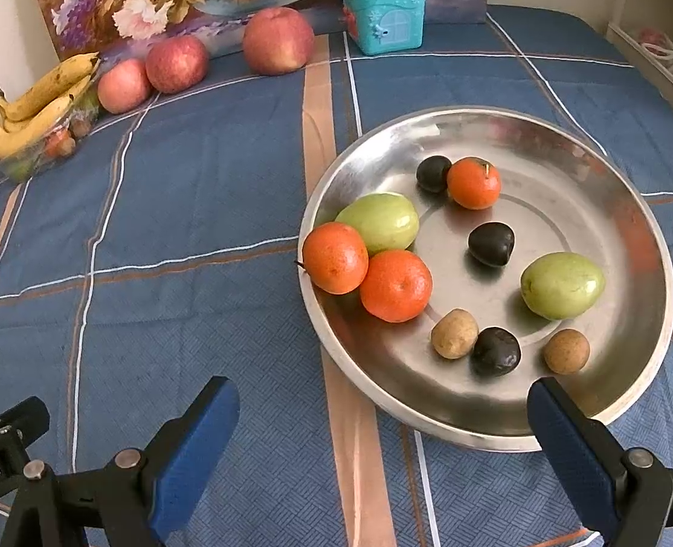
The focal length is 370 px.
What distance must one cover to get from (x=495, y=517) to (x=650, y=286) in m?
0.166

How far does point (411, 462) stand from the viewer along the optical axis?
0.170 metres

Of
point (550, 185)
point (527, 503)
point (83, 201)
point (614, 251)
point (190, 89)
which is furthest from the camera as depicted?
point (190, 89)

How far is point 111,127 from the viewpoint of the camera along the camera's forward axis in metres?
0.367

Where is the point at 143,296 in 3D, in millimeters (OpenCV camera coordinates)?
(-142, 16, 245)

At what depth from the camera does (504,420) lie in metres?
0.160

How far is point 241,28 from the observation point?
37.9cm

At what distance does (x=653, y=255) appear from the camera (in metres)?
0.171

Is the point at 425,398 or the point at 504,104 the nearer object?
the point at 425,398

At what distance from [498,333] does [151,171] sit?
315mm

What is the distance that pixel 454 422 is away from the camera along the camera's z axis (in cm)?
15.5

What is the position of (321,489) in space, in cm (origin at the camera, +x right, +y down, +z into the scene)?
(-1.1, 11.2, 17.0)

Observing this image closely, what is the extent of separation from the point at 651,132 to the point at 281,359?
402 mm

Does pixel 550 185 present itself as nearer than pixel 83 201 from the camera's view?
Yes

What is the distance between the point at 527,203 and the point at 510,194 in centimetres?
1.4

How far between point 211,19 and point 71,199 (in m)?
0.267

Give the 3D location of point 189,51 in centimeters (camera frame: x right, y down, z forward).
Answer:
(-17.3, -24.7, 34.1)

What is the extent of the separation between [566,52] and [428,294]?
0.394 metres

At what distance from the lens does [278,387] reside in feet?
0.660

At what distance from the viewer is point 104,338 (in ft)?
0.767

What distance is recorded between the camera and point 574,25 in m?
0.375

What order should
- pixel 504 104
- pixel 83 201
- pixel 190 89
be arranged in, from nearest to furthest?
pixel 504 104
pixel 83 201
pixel 190 89

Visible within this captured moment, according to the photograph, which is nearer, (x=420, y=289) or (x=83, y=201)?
(x=420, y=289)
